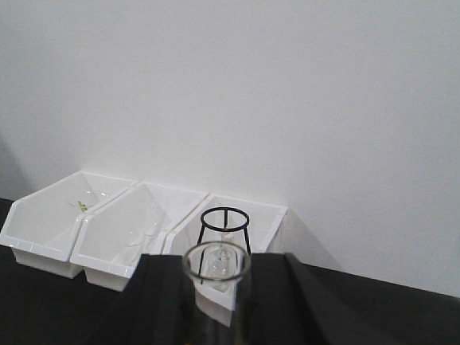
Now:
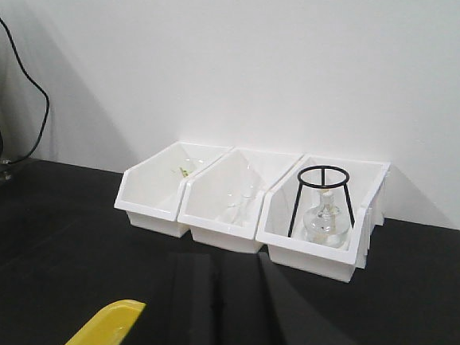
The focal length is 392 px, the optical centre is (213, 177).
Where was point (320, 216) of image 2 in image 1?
[220, 259]
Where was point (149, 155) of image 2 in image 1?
[46, 184]
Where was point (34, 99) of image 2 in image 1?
out of view
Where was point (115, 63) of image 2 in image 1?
[13, 82]
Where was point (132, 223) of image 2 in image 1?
[18, 261]
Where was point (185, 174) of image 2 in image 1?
[84, 209]
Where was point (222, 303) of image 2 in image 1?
on the gripper
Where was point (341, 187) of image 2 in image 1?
[241, 231]
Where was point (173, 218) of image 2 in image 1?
[65, 258]
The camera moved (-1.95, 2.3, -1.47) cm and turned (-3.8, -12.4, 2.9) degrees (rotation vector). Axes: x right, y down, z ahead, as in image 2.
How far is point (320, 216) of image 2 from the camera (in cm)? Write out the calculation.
In image 1: (220, 259)
Lens distortion: small
Without the rotation = (220, 259) rotated by (3.8, 12.4, -2.9) degrees = (310, 231)
Parallax in y = 231 − 216 = 15 px
Pixels from centre = 231 − 177 = 54 px
Depth = (focal length × move down − pixels from centre × move ahead) ÷ parallax = (392 × 2.3 − 54 × (-1.47)) ÷ 15 = (901.6 − (-79.38)) ÷ 15 = 980.98 ÷ 15 = 65.4 cm
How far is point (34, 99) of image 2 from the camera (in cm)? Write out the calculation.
In image 1: out of view, so can't triangulate
Depth by eye ≈ 117.7 cm
